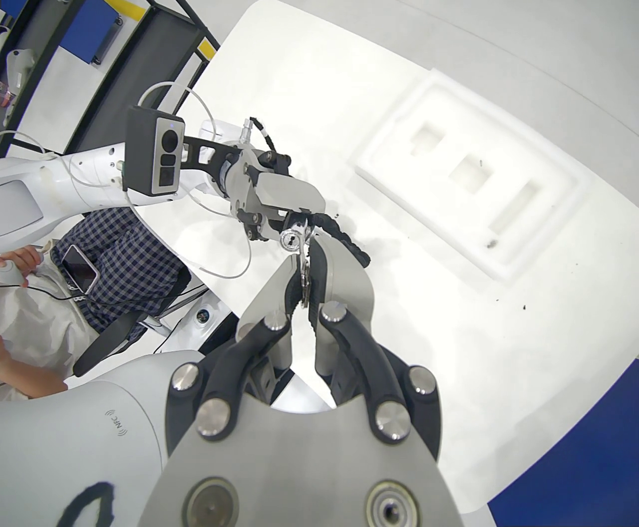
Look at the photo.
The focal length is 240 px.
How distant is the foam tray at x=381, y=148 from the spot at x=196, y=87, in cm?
47cm

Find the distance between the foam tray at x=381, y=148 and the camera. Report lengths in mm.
403mm

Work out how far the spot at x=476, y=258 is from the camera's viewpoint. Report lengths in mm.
363mm

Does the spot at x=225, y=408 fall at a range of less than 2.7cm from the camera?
no

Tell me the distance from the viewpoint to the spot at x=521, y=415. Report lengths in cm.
37cm

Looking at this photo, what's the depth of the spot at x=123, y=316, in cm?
59cm

